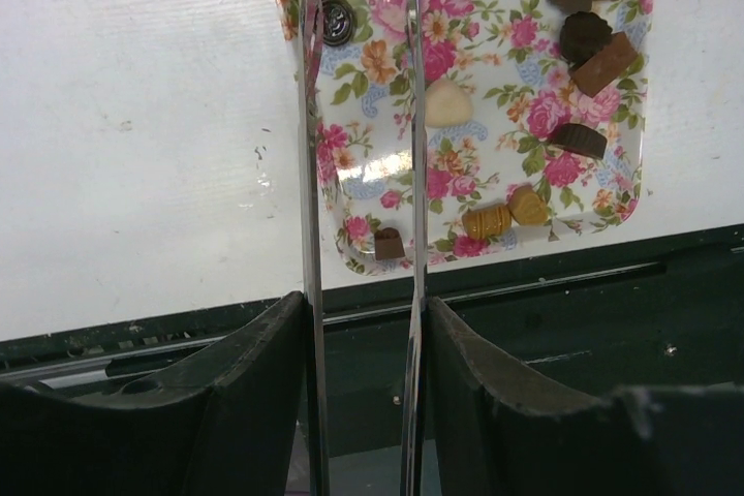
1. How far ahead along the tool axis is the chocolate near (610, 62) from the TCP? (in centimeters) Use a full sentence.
The axial distance from the jaws to the chocolate near (610, 62) is 17.9 centimeters.
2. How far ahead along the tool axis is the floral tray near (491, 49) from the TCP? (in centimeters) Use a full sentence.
The axial distance from the jaws to the floral tray near (491, 49) is 19.0 centimeters.
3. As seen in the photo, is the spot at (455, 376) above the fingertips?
No.
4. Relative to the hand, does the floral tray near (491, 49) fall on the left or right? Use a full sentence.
The lateral correction needed for the floral tray near (491, 49) is to the right.
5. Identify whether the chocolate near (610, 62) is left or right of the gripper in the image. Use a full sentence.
To reach the chocolate near (610, 62), the hand has to go right.
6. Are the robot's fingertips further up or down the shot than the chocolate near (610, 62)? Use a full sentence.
The robot's fingertips are further down in the shot.
